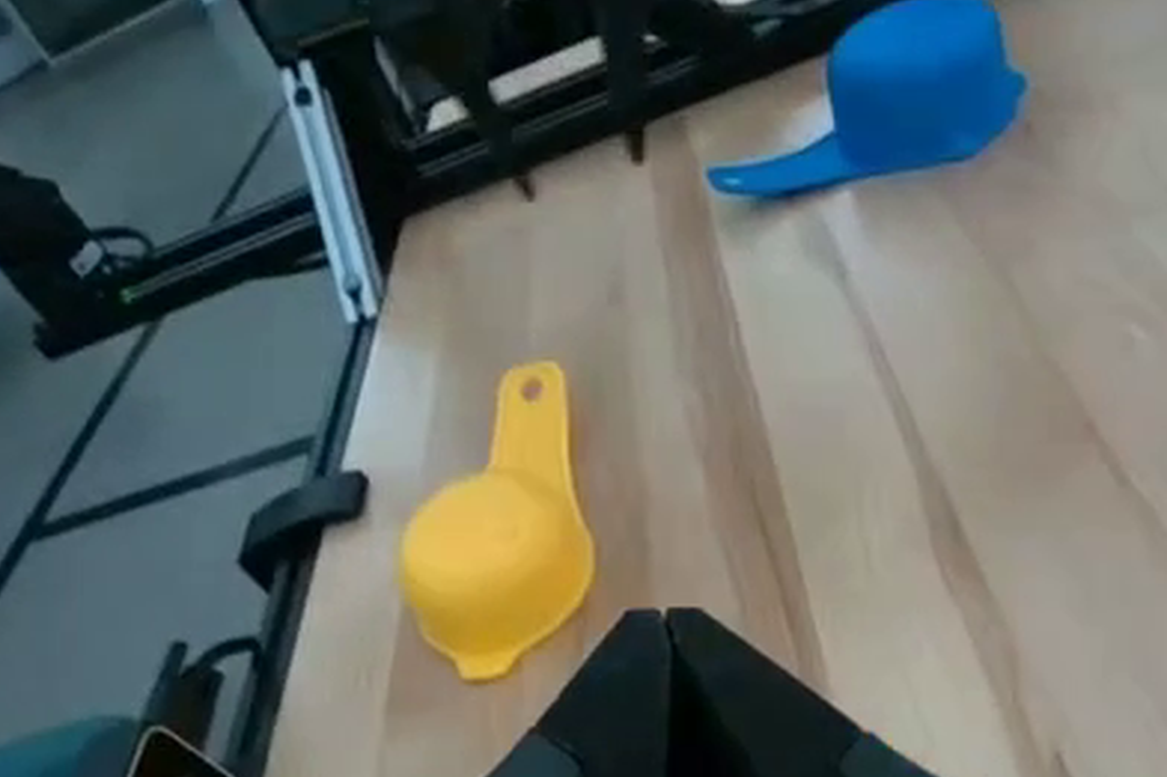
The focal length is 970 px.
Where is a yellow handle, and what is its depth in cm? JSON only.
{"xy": [531, 412], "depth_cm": 37.5}
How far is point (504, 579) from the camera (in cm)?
29.6
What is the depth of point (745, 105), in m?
0.520
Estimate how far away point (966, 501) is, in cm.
27.8
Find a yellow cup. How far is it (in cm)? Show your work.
Position in the image: (495, 540)
Opposite edges: (454, 485), (591, 574)
Size in the image = √((591 − 454)² + (574 − 485)²) = 163 px
Real size ≈ 5.3 cm
Depth = focal length × real size / size in the image = 970 × 5.3 / 163 = 31.5 cm
